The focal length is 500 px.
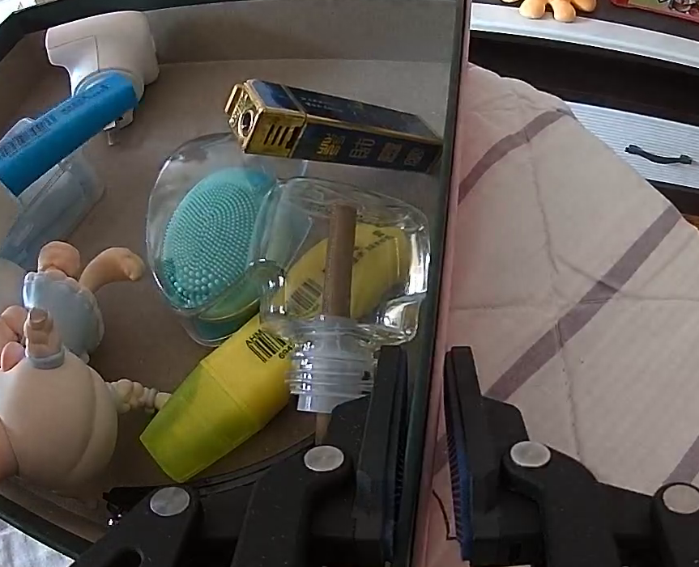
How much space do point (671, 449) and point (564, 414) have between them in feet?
0.117

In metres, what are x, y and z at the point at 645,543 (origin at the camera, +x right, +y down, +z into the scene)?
(0.043, 0.041, 0.059)

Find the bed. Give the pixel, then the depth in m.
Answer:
(601, 251), 0.157 m

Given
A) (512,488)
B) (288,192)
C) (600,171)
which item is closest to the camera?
(512,488)

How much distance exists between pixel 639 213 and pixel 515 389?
0.086m

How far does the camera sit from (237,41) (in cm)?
23.1

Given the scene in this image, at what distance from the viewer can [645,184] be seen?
17.1 cm

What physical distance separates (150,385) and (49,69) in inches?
9.39

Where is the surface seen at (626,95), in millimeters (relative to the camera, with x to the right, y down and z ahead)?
(521, -354, 795)

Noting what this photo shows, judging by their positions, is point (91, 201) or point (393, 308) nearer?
point (393, 308)

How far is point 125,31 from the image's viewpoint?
204 mm

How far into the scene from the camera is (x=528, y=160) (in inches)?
7.18

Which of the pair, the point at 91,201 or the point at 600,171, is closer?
the point at 600,171

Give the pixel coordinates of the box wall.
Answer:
(443, 202)

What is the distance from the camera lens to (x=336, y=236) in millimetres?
136

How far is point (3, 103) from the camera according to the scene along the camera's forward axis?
0.791ft

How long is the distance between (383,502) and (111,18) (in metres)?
0.242

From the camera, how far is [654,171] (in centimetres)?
90.5

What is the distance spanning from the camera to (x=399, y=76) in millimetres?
218
